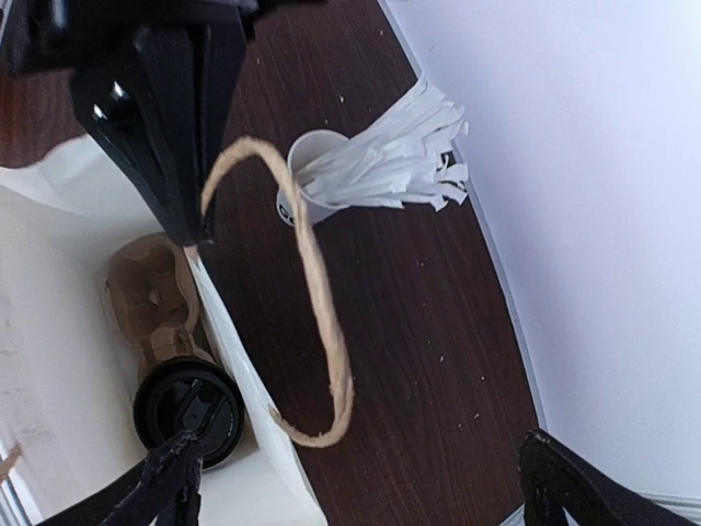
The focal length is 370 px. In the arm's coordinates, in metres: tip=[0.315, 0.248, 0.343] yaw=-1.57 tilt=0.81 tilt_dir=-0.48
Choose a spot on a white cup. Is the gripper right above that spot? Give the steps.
White cup: at (314, 143)
Where the gripper would land: (231, 388)
Error right in the image ≈ 0.056 m
Error up in the image ≈ 0.254 m
Image right, in the arm's axes = (cos(yaw), sin(yaw)) = (cos(-1.57), sin(-1.57)) = (0.001, -1.000)
Image up, in the arm's axes = (-sin(yaw), cos(yaw)) = (1.000, 0.001)
Move = error right × image right + error up × image up = 0.056 × (0.001, -1.000) + 0.254 × (1.000, 0.001) = (0.254, -0.056) m
Goal = tip + move = (0.315, 0.248) + (0.254, -0.056) = (0.569, 0.192) m
Distance to move = √(0.254² + (-0.056)²) = 0.260 m
Lined up (within 0.02 m)? 0.260 ≥ 0.02, so no
